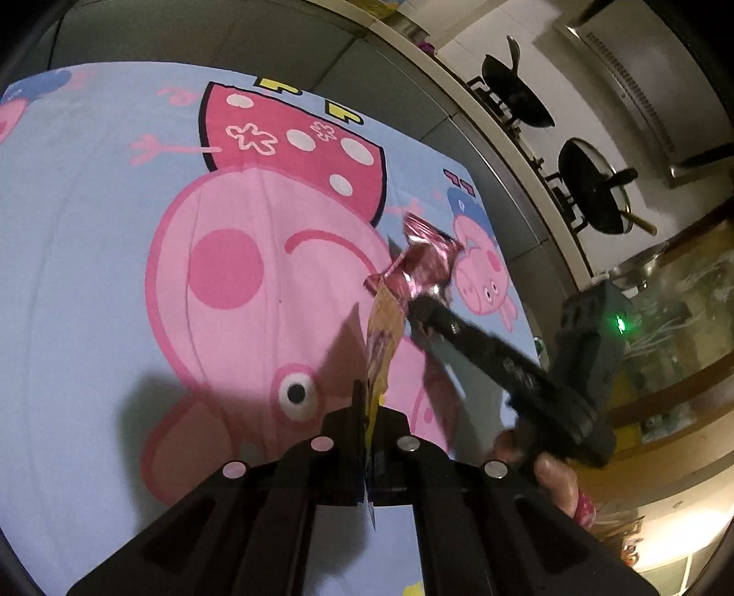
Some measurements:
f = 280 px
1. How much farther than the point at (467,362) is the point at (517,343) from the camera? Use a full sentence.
Subtracting the depth of the point at (467,362) from that of the point at (517,343) gives 9.2cm.
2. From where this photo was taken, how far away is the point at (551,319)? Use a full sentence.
Seen from the camera, the point at (551,319) lies at a depth of 60.5cm.
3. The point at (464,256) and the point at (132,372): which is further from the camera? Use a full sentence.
Depth comparison of the point at (464,256) and the point at (132,372): the farther is the point at (464,256).
